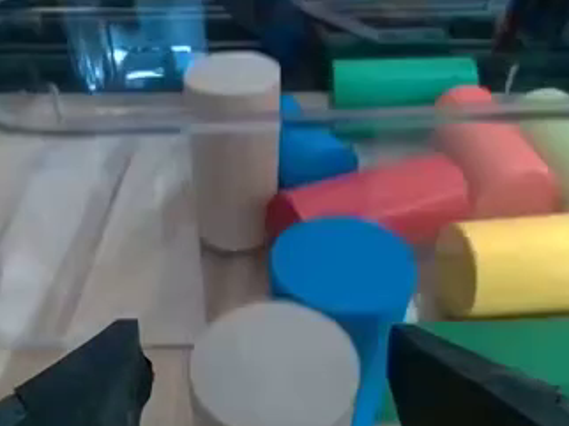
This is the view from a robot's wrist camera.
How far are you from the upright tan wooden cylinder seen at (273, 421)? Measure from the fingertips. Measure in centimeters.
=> 1.8 cm
